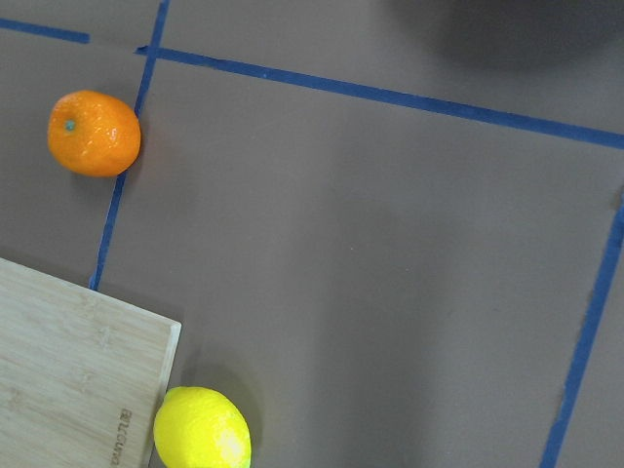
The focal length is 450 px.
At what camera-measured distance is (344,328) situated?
1.202 ft

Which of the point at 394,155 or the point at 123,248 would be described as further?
the point at 123,248

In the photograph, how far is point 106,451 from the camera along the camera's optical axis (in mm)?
410

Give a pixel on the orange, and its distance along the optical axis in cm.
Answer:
(95, 133), 36.5 cm

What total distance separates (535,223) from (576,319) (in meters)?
0.074

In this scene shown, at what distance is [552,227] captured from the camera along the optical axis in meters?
0.329

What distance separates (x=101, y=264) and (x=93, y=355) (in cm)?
8.4

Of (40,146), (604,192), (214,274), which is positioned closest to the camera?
(604,192)

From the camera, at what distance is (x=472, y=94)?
0.343 meters

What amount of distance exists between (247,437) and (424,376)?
15.0 centimetres

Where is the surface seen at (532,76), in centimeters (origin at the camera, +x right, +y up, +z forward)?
(16.2, 11.5, 33.2)

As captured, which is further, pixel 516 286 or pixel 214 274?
pixel 214 274

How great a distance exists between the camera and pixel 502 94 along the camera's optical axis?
0.337m

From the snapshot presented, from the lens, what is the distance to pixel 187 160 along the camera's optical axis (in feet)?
1.322

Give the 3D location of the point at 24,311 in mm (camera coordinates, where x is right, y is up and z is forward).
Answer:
(-279, -77, 436)

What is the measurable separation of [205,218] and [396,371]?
0.678ft

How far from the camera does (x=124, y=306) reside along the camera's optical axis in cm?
40.9

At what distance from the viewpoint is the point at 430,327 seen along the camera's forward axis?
35.0cm
